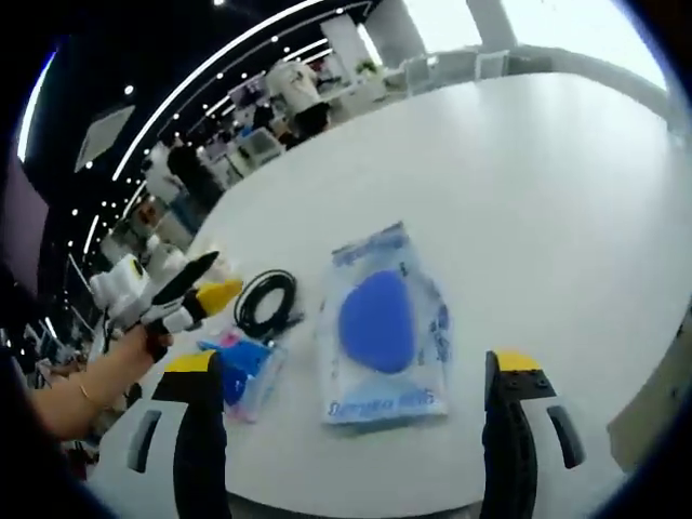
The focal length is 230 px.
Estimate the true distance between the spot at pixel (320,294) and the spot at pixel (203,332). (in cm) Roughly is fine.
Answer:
That's roughly 26 cm.
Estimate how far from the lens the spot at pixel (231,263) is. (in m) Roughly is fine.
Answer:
Approximately 0.46 m.
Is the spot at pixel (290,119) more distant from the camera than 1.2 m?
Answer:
yes
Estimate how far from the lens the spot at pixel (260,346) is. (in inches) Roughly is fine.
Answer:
Its depth is about 10 in.
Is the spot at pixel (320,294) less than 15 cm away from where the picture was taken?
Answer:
no
